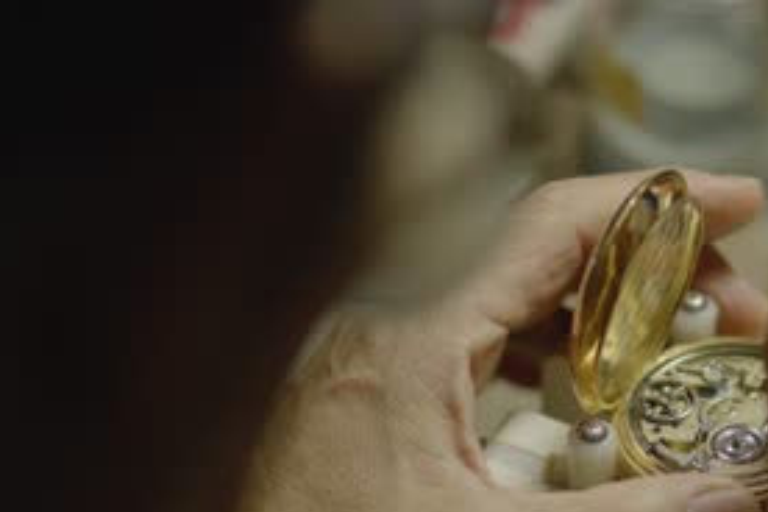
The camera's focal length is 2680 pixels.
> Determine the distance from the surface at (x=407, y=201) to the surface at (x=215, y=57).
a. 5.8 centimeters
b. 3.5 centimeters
b
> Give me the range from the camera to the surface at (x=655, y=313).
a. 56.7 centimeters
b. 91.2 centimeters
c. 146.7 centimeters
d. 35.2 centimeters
a
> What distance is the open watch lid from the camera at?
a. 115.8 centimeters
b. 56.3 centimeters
b
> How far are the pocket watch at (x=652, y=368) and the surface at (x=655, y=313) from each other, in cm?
1.4 centimeters
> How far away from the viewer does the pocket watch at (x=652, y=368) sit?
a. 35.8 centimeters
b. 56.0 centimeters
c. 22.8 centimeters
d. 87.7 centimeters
b
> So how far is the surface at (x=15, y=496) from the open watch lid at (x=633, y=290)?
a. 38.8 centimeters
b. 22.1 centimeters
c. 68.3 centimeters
b
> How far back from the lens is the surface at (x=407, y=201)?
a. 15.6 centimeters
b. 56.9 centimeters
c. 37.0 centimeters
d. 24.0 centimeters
c
